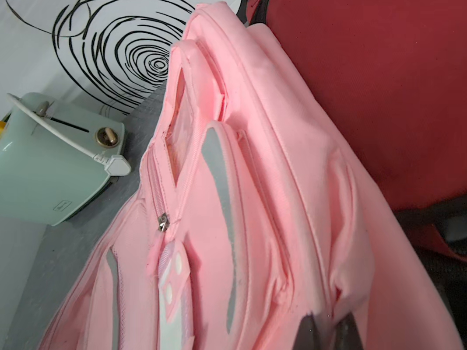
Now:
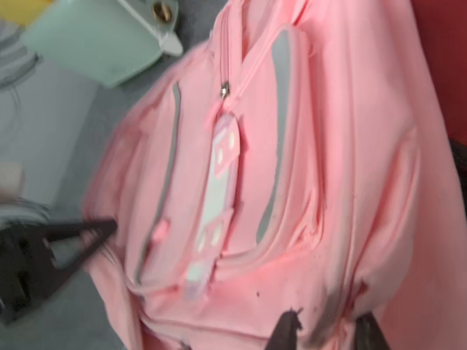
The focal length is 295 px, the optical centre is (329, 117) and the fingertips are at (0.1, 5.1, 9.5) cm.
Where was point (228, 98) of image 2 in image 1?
[168, 228]
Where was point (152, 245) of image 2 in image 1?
out of view
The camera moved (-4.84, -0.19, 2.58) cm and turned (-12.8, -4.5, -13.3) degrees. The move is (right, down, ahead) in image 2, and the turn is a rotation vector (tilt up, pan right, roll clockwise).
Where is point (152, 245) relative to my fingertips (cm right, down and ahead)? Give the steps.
Match in image 1: out of view, so can't triangulate
Depth ≈ 27.4 cm
Right of the camera ≈ -16.5 cm
Down from the camera ≈ 11.1 cm
Offset = (right, down, depth) − fingertips = (-16.5, 11.1, 27.4) − (0.1, 5.1, 9.5) = (-16.6, 6.0, 17.9) cm
Would closing now pinch that exact spot? no
